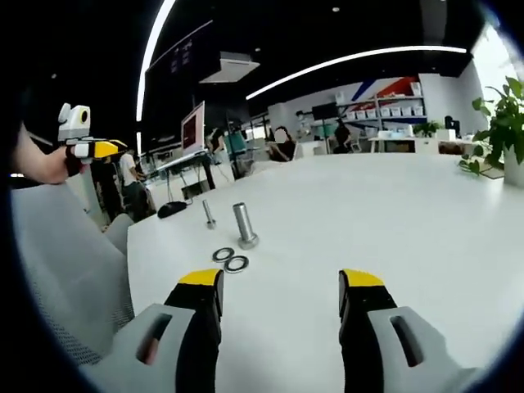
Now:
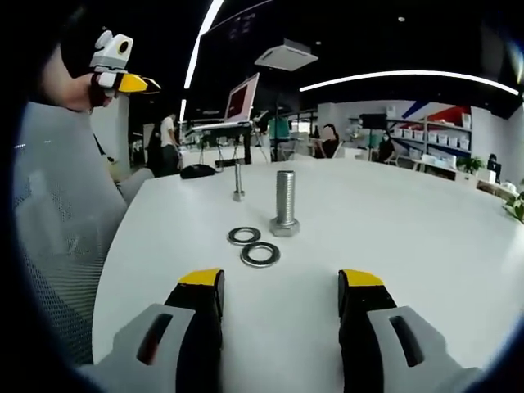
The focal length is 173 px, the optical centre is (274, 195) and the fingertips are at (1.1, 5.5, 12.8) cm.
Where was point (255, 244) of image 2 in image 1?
[231, 258]
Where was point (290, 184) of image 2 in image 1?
[244, 213]
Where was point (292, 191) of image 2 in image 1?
[247, 217]
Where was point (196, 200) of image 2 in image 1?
[176, 234]
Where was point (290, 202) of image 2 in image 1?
[247, 225]
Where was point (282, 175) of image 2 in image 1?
[237, 208]
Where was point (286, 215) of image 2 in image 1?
[247, 234]
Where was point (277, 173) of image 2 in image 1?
[233, 207]
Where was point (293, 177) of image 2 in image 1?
[244, 208]
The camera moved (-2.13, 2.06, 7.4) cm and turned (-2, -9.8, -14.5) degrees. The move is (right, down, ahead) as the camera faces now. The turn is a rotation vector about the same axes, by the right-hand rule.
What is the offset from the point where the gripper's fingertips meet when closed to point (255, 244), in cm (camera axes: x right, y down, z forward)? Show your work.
Match in image 1: (231, 258)
Lens distortion: small
With the camera's turn undone = (231, 258) rotated by (2, 9.8, 14.5) degrees = (249, 241)
Disparity in x = 249 - 255 = -6 px, too small to triangulate
Estimated depth: about 15.4 cm
Right of the camera: about -1.8 cm
Down from the camera: about 4.5 cm
Offset = (right, down, depth) - fingertips = (-1.8, 4.5, 15.4) - (1.1, 5.5, 12.8) = (-2.9, -1.0, 2.6) cm
Is that point where the fingertips would close? no
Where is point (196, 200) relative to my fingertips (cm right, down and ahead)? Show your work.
Match in image 1: (176, 234)
Lens distortion: too large to triangulate
Estimated depth: about 27.8 cm
Right of the camera: about -13.7 cm
Down from the camera: about 0.9 cm
Offset = (right, down, depth) - fingertips = (-13.7, 0.9, 27.8) - (1.1, 5.5, 12.8) = (-14.8, -4.6, 15.0) cm
Is that point where the fingertips would close? no
